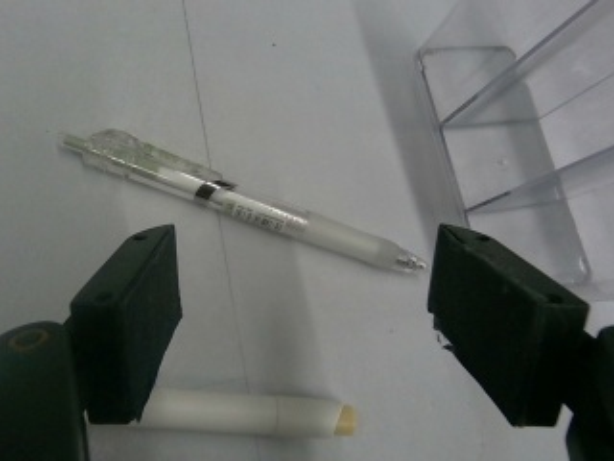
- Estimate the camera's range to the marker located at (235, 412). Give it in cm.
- approx. 13.9 cm
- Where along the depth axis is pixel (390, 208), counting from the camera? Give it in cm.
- approx. 18.3 cm
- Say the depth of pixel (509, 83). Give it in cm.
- approx. 15.7 cm
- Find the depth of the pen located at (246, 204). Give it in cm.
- approx. 15.9 cm
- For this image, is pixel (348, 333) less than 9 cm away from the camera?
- no
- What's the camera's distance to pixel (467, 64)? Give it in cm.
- approx. 20.9 cm
